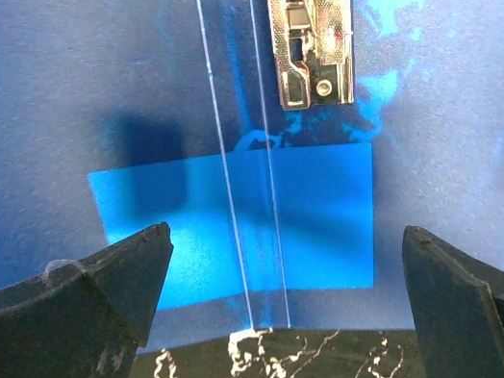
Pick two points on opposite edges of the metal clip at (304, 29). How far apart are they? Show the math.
Actual size ~ 2.9 cm
Edges: (272, 30), (351, 28)
Size in the image = sqrt((351 - 272)**2 + (30 - 28)**2) = 79 px
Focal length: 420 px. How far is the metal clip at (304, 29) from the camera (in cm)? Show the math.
Depth = focal length * actual size / size in the image = 420 * 2.9 / 79 = 15.4 cm
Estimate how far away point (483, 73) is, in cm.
16.1
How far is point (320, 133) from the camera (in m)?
0.169
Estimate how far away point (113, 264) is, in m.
0.104
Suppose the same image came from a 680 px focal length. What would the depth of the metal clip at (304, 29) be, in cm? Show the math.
Depth = focal length * actual size / size in the image = 680 * 2.9 / 79 = 25.0 cm
